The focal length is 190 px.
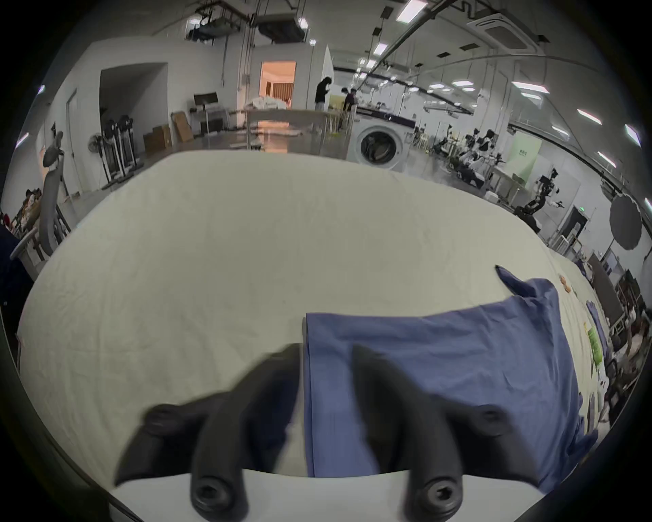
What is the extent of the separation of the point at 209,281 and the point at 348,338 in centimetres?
17.7

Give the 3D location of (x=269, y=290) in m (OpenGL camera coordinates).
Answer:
(-0.066, -0.034, -0.215)

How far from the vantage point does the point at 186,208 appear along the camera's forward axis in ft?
1.023

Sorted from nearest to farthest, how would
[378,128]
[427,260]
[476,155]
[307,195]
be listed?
[427,260], [307,195], [378,128], [476,155]

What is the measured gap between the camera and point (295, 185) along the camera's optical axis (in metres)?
0.433

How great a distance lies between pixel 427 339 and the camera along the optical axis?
189 mm

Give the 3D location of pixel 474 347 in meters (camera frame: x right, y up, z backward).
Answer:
(0.189, -0.110, -0.181)

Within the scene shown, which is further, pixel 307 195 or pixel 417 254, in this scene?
pixel 307 195

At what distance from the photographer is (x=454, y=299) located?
0.803 feet

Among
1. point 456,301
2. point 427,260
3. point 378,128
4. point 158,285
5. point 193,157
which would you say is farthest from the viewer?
point 378,128

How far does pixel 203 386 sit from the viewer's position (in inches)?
4.95

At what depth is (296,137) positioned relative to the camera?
411.2 cm

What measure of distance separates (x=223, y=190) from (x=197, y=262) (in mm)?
230

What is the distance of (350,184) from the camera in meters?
0.487

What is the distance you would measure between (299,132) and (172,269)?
5497mm

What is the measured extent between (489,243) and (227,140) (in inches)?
191.48

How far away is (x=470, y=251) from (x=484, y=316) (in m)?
0.187

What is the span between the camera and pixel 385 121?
1.391 meters

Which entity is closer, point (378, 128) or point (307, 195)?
point (307, 195)

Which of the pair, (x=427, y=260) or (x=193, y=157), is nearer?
(x=427, y=260)

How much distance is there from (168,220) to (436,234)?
1.782 ft

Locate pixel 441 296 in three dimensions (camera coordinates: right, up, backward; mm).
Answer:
(168, -52, -246)

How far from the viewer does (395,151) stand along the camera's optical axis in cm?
160.9
